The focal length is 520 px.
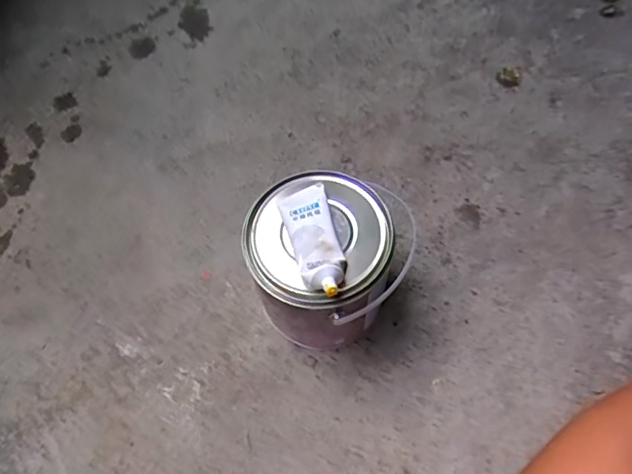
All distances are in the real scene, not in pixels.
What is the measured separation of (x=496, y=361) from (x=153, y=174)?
0.55 m

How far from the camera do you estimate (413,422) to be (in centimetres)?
60.4

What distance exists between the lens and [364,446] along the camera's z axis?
590mm

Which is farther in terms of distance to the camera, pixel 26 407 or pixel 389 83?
pixel 389 83

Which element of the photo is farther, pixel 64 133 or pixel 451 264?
pixel 64 133

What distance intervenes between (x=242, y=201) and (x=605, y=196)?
1.716 ft

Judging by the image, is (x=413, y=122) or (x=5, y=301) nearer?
(x=5, y=301)

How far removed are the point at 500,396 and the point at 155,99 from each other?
2.203 ft

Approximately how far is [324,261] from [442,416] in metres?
0.26

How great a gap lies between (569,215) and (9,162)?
0.83m

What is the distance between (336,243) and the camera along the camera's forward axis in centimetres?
50.7

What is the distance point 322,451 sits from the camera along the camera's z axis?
0.59m

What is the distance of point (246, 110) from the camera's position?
0.81 m

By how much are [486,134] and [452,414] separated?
41.5 centimetres

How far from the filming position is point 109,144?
0.80m

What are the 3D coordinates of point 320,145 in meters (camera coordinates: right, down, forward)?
(0.007, -0.138, 0.777)

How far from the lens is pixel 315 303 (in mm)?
502

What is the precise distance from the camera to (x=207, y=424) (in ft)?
2.00

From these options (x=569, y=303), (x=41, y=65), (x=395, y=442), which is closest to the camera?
(x=395, y=442)

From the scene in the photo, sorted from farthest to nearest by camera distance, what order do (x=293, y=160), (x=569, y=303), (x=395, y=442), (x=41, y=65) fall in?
(x=41, y=65) > (x=293, y=160) > (x=569, y=303) > (x=395, y=442)

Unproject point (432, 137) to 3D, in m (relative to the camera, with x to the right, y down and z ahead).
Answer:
(0.177, -0.151, 0.790)

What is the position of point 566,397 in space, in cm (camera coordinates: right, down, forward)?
(29.6, 19.0, 61.2)

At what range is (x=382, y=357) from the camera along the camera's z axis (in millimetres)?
635
